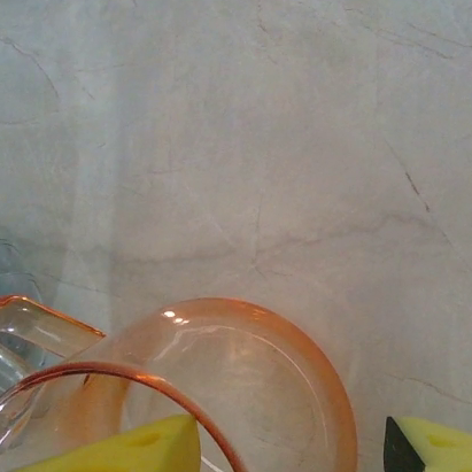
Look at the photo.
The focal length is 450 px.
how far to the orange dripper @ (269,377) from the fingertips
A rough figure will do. I estimate 3 in.
